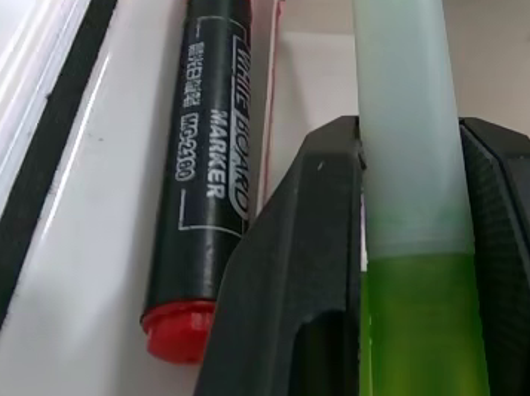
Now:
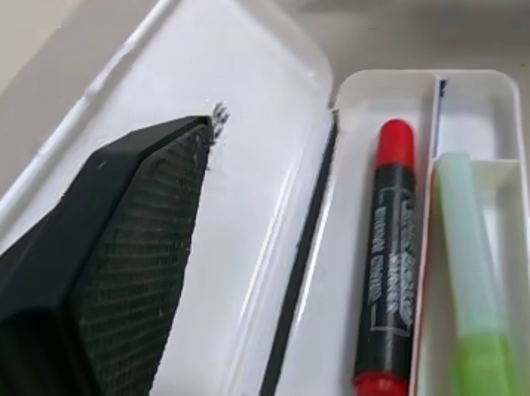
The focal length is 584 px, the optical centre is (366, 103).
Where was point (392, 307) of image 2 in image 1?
[215, 192]
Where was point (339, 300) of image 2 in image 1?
[123, 190]
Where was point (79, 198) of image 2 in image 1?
on the gripper
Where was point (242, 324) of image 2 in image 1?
out of view
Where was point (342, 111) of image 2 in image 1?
out of view
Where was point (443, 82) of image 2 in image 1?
out of view
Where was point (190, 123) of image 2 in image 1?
on the gripper
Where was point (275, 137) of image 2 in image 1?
out of view
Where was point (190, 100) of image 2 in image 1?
out of view
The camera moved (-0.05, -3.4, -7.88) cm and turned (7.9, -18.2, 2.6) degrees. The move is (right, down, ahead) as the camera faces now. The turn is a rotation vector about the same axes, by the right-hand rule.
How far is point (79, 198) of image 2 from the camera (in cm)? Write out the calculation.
In image 1: it moves with the camera, so can't triangulate
Depth ~ 6.8 cm
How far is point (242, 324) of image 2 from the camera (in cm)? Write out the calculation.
In image 1: out of view, so can't triangulate
Depth ~ 19.5 cm
